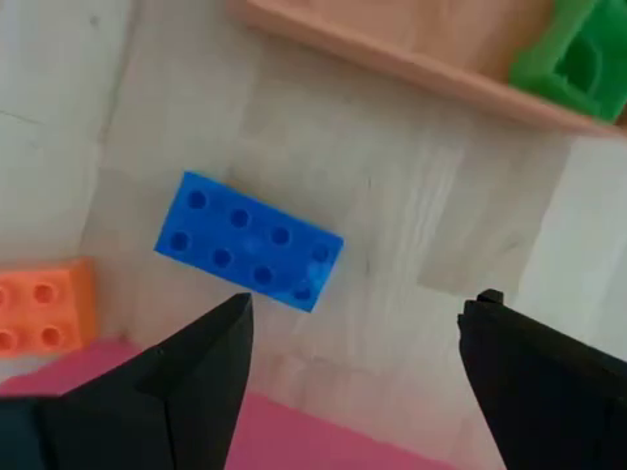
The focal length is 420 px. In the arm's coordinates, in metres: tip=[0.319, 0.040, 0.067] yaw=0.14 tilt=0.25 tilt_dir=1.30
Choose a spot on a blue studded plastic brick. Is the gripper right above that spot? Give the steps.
Blue studded plastic brick: at (229, 235)
Going straight down, the gripper lands at: (325, 268)
Error right in the picture ≈ -0.036 m
Error up in the picture ≈ 0.013 m
Picture right, in the arm's axes = (cos(yaw), sin(yaw)) = (cos(0.14), sin(0.14)) = (0.990, 0.140)
Picture up, in the arm's axes = (-sin(yaw), cos(yaw)) = (-0.140, 0.990)
Move = error right * picture right + error up * picture up = -0.036 * (0.990, 0.140) + 0.013 * (-0.140, 0.990) = (-0.037, 0.008) m
New position = tip + move = (0.319, 0.040) + (-0.037, 0.008) = (0.282, 0.048) m
Distance to move = sqrt((-0.037)^2 + 0.008^2) = 0.038 m
Lined up (within 0.02 m)? 0.038 >= 0.02, so no
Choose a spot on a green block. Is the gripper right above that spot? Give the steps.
Green block: at (587, 65)
Going straight down, the gripper lands at: (325, 268)
Error right in the picture ≈ 0.093 m
Error up in the picture ≈ 0.075 m
Picture right, in the arm's axes = (cos(yaw), sin(yaw)) = (cos(0.14), sin(0.14)) = (0.990, 0.140)
Picture up, in the arm's axes = (-sin(yaw), cos(yaw)) = (-0.140, 0.990)
Move = error right * picture right + error up * picture up = 0.093 * (0.990, 0.140) + 0.075 * (-0.140, 0.990) = (0.082, 0.087) m
New position = tip + move = (0.319, 0.040) + (0.082, 0.087) = (0.401, 0.127) m
Distance to move = sqrt(0.082^2 + 0.087^2) = 0.120 m
Lined up (within 0.02 m)? 0.120 >= 0.02, so no
